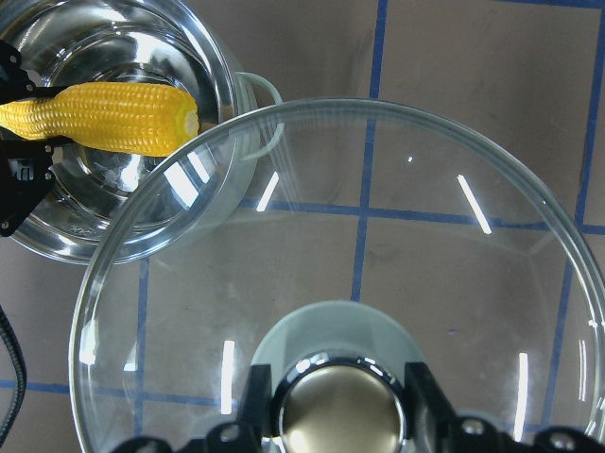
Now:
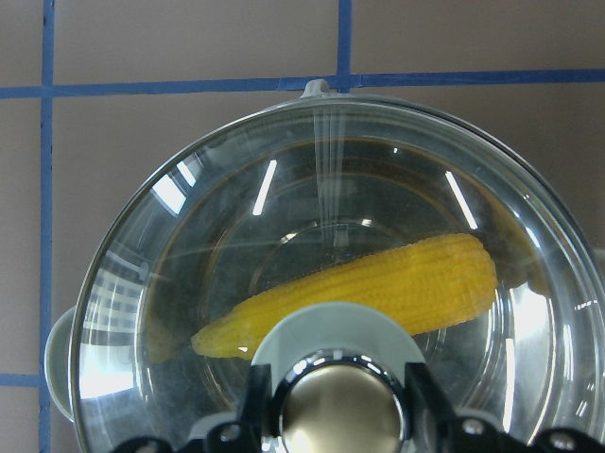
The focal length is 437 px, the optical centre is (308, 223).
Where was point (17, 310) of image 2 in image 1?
out of view
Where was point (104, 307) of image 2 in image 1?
out of view
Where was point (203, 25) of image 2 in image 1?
out of view
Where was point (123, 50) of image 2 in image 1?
out of view
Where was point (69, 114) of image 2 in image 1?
out of view
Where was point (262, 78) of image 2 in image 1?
out of view
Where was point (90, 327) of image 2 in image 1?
out of view
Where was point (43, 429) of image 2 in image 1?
out of view
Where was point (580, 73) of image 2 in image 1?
out of view
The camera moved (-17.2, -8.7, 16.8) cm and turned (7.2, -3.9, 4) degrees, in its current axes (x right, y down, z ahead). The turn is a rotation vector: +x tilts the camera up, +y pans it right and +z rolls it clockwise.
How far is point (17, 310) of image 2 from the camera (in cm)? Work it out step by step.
Match in image 1: out of view, so can't triangulate
Depth by eye ≈ 35.8 cm
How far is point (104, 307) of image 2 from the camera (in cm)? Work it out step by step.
Match in image 1: out of view, so can't triangulate
Depth by eye ≈ 20.7 cm
